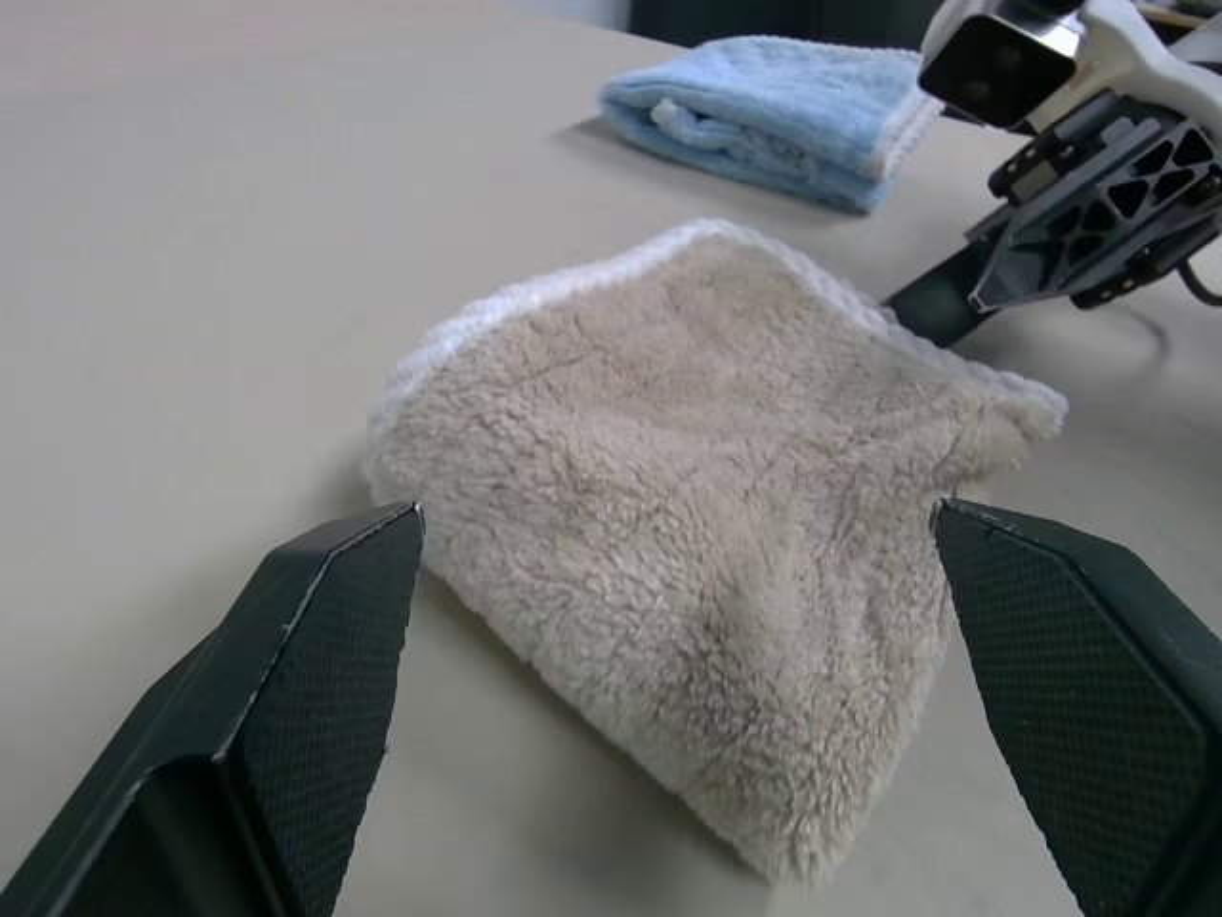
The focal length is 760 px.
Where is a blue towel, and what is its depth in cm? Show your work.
Location: (808, 119)
Edges: (599, 101), (918, 135)
Size in the image = √((918 - 599)² + (135 - 101)²) = 321 px
True size ≈ 16.7 cm
Depth = focal length · true size / size in the image = 760 · 16.7 / 321 = 39.5 cm
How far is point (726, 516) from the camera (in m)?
0.145
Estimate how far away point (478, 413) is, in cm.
14.1
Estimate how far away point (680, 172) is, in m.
0.394
